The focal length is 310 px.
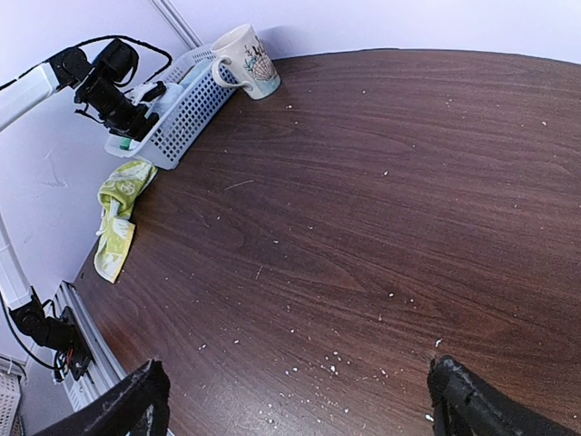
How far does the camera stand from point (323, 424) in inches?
9.53

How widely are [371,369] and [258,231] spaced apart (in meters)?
0.229

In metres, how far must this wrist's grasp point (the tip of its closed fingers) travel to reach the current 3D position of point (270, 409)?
0.231

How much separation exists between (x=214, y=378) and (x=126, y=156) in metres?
0.410

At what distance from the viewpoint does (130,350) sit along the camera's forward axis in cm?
40.0

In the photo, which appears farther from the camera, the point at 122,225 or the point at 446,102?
the point at 122,225

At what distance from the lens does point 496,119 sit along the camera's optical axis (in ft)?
1.062

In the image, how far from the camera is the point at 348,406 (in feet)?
0.798

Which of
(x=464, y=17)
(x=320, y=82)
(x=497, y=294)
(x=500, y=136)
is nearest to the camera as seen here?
(x=497, y=294)

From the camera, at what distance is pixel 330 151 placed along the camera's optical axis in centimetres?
42.4

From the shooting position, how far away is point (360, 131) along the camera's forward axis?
1.373 ft

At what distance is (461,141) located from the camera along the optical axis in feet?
1.093

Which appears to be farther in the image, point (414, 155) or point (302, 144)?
point (302, 144)

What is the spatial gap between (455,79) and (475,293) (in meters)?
0.321

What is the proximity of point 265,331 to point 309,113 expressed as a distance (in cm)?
34.6

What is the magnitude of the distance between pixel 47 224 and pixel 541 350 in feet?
2.956

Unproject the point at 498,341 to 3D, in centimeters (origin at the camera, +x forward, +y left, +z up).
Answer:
(21.3, -17.8, -10.9)

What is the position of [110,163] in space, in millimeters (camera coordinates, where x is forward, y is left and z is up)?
(678, 468, 132)

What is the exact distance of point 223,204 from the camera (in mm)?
468

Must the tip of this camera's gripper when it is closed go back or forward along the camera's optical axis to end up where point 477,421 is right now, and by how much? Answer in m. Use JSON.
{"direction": "back", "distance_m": 0.033}

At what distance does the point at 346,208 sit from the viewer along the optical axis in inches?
14.23

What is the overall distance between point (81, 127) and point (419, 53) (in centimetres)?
74.7

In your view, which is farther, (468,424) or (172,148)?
(172,148)

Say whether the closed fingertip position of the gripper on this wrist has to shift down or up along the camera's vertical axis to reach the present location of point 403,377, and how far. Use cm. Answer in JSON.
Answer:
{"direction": "down", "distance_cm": 8.9}

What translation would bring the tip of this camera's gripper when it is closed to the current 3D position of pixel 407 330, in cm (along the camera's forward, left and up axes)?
(16.6, -10.2, -5.1)

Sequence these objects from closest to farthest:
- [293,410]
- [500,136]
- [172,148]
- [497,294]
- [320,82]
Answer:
[497,294] < [293,410] < [500,136] < [320,82] < [172,148]

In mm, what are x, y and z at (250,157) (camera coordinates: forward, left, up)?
(501, 74, 97)
